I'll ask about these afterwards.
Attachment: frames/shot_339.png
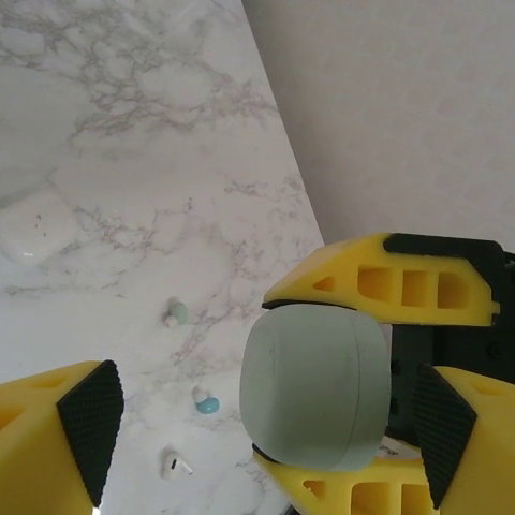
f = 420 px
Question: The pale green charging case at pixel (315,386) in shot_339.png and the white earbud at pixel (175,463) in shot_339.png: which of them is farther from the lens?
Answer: white earbud

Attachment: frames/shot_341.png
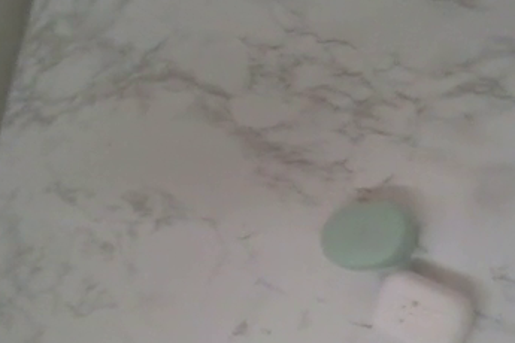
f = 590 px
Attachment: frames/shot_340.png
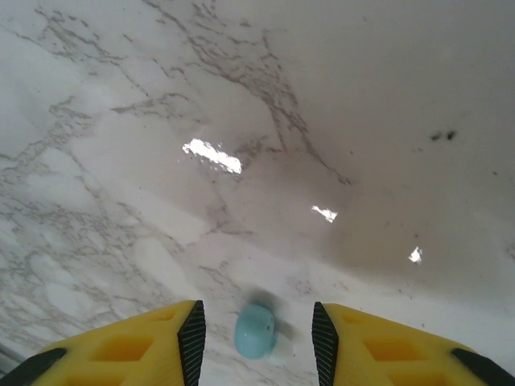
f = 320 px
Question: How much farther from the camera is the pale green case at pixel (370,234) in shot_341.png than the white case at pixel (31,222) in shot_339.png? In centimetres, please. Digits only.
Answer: 6.4

